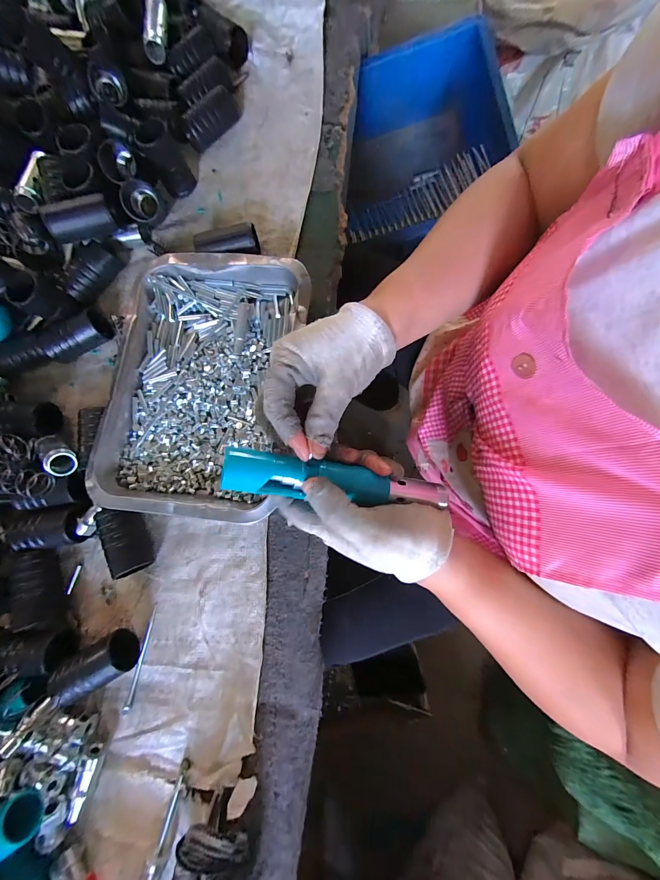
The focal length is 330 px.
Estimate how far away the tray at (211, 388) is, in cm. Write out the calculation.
Edge pixels: (221, 254), (174, 514)
Actual span ≈ 25.3 cm
Span in the image = sqrt((221 - 174)^2 + (514 - 254)^2) = 264 px
Depth = focal length * actual span / span in the image = 330 * 25.3 / 264 = 31.6 cm
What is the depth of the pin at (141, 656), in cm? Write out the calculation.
Edge pixels: (156, 607), (125, 714)
Actual span ≈ 10.0 cm
Span in the image = sqrt((156 - 125)^2 + (714 - 607)^2) = 111 px
Depth = focal length * actual span / span in the image = 330 * 10.0 / 111 = 29.7 cm
